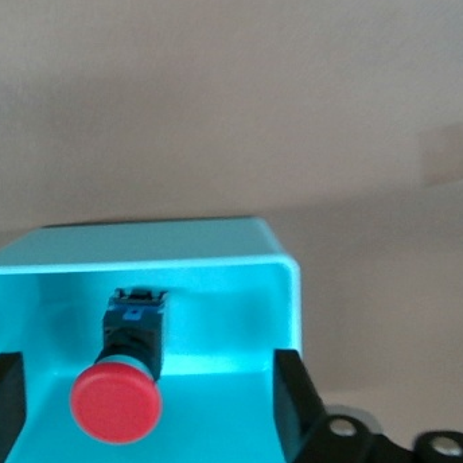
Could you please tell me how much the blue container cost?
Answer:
I'm sorry, but the photo doesn't show its price.
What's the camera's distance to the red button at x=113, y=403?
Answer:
The photo places the red button at x=113, y=403 at a depth of 0.215 metres.
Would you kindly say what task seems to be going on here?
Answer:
Possibly gripping or moving a blue container.
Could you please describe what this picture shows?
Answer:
A bright blue open container holds a black part with a round red cap, with black gripper fingers on either side and a plain beige-grey surface behind.
